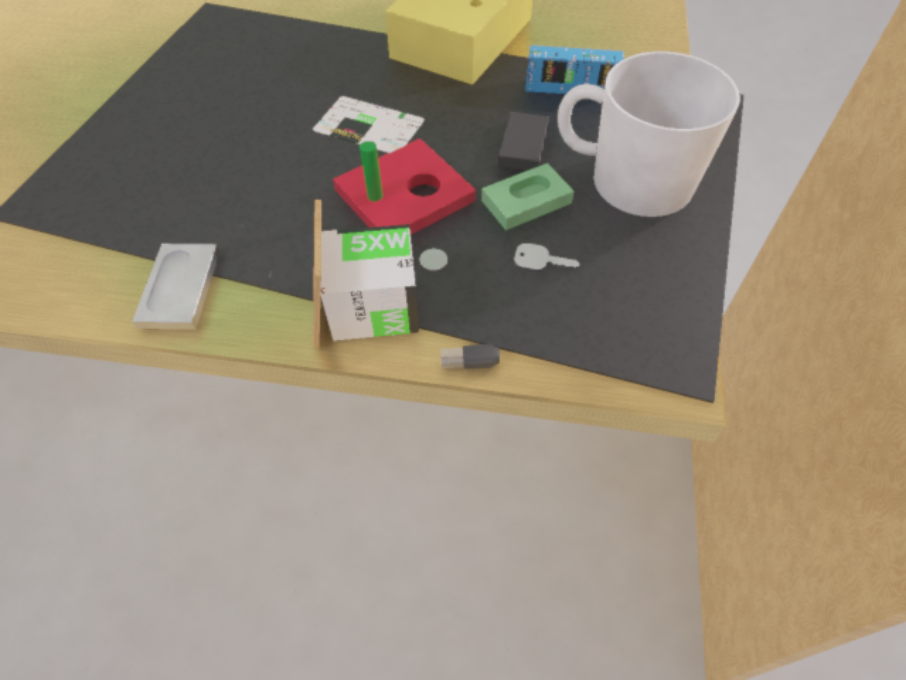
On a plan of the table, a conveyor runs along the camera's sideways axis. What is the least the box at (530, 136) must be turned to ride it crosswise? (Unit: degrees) 13
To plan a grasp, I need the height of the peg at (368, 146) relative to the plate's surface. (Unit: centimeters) 4.9
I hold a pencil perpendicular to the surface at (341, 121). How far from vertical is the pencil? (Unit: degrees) 0
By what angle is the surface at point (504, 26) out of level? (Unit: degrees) 90
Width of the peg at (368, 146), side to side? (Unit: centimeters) 1.2
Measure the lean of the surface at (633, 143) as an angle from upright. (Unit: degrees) 4
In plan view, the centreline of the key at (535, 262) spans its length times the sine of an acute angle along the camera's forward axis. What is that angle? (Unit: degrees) 14
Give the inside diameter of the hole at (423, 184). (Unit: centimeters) 2.7
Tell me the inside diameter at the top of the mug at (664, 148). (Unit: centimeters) 9.0
